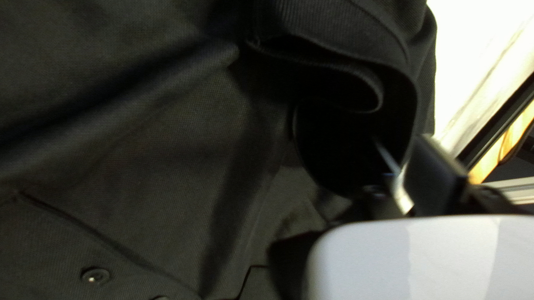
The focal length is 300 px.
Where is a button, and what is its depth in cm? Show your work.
Location: (96, 276)
Edge pixels: (81, 274), (109, 277)
Size in the image = sqrt((109 - 81)^2 + (277 - 274)^2) = 28 px
Actual size: about 1.3 cm
Distance = focal length * actual size / size in the image = 300 * 1.3 / 28 = 13.9 cm
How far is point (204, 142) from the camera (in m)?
0.143
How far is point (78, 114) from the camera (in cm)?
10.7
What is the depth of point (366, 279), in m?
0.065
